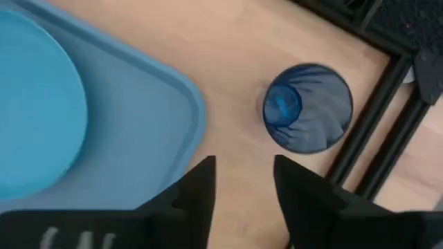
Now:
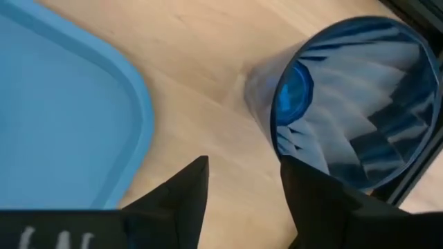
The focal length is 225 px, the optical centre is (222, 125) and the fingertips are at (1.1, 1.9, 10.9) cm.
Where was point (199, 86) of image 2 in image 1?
[232, 95]
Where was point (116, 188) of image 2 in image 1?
[179, 166]
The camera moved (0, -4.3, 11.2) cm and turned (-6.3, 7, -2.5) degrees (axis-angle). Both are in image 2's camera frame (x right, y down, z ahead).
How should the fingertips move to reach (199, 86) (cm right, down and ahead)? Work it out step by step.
Same point in image 1: (232, 95)
Lens distortion: small
Corrected for the turn = (232, 95) rotated by (6.3, -7, 2.5) degrees = (206, 69)
Shift in y = 69 − 86 = -17 px
Pixels from centre = 69 − 125 = -56 px
Depth = (focal length × move down − pixels from centre × move ahead) ÷ shift = (225 × (-4.3) − (-56) × 11.2) ÷ (-17) = (-967.5 − (-627.2)) ÷ (-17) = -340.3 ÷ (-17) = 20.0 cm
Right of the camera = (x − centre x) × depth ÷ focal length = (199 − 222) × 20.0 ÷ 225 = -2.0 cm
Down from the camera = (y − centre y) × depth ÷ focal length = (86 − 125) × 20.0 ÷ 225 = -3.5 cm
From the fingertips = (right, down, depth) − fingertips = (-2.0, -3.5, 20.0) − (1.1, 1.9, 10.9) = (-3.1, -5.4, 9.1) cm
Between the fingers? no
